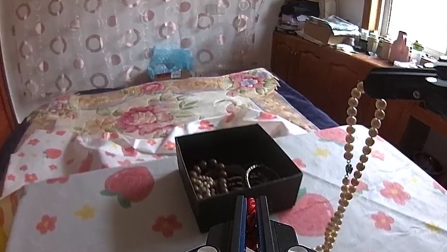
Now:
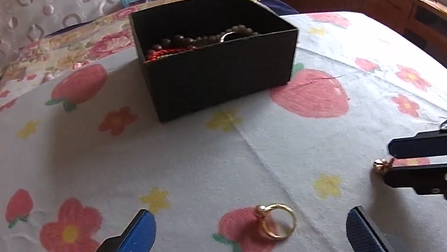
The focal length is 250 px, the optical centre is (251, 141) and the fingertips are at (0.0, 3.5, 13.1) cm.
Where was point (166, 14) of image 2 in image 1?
[203, 139]
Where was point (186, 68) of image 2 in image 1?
[222, 203]
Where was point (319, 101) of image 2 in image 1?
[313, 223]
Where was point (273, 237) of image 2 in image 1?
out of view
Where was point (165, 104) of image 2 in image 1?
[205, 222]
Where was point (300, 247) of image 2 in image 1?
out of view
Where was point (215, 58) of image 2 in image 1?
[243, 197]
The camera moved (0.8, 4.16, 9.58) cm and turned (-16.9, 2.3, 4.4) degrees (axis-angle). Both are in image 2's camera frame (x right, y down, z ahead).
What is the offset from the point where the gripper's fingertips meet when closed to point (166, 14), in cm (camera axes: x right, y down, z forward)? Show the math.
Same point in image 1: (203, 139)
Lens distortion: too large to triangulate
Estimated depth: about 23.5 cm
Right of the camera: about -9.3 cm
Down from the camera: about -13.8 cm
From the fingertips = (right, down, depth) - fingertips = (-9.3, -13.8, 23.5) - (0.0, 3.5, 13.1) = (-9.3, -17.3, 10.4) cm
Would closing now pinch that exact spot? no
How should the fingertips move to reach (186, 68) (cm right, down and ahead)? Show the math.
Same point in image 1: (222, 203)
Lens distortion: too large to triangulate
Estimated depth: about 16.7 cm
Right of the camera: about -4.6 cm
Down from the camera: about -5.1 cm
From the fingertips = (right, down, depth) - fingertips = (-4.6, -5.1, 16.7) - (0.0, 3.5, 13.1) = (-4.6, -8.6, 3.6) cm
Would closing now pinch that exact spot? no
